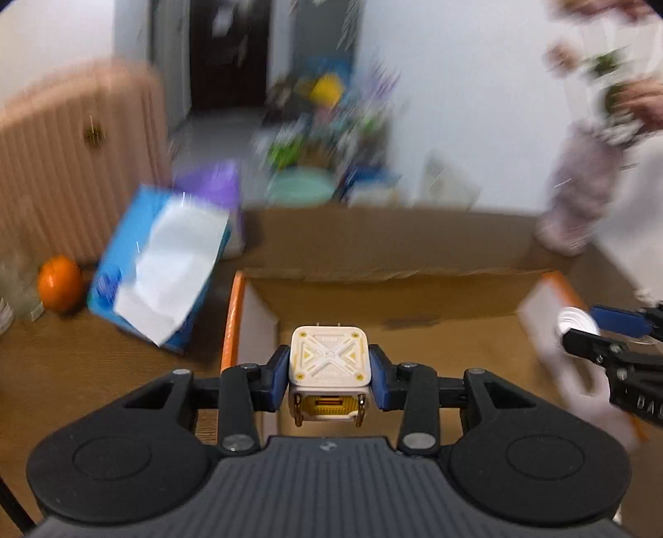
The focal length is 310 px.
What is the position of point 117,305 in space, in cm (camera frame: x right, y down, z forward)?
(-16.3, 2.3, 19.7)

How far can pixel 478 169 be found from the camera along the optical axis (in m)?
1.020

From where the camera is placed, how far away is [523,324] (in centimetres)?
31.2

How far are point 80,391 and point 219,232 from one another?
0.668ft

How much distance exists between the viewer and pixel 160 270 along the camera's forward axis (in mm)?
229

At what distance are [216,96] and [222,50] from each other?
2.329 feet

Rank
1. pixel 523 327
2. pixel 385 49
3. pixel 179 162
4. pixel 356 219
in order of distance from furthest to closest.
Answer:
pixel 179 162 > pixel 385 49 > pixel 356 219 > pixel 523 327

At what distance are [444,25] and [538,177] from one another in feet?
2.980

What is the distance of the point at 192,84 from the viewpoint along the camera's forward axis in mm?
3435

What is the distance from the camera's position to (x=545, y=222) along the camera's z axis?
19.27 inches

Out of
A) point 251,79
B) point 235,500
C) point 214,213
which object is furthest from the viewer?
point 251,79

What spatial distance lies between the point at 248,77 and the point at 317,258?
435.3 centimetres

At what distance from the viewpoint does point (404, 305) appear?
0.944 ft

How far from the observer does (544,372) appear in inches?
10.30

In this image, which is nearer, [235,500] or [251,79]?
[235,500]

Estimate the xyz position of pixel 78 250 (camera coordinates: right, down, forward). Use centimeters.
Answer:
(-30.8, -3.2, 28.4)

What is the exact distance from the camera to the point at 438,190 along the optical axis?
1296 millimetres

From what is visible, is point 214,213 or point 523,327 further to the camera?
point 523,327

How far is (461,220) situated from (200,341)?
0.442 metres

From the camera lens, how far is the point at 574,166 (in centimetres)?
38.0

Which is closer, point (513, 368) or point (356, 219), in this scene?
point (513, 368)

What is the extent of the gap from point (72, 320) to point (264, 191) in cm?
202.0

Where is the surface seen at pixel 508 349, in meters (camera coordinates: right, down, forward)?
(0.191, 0.079, 0.286)
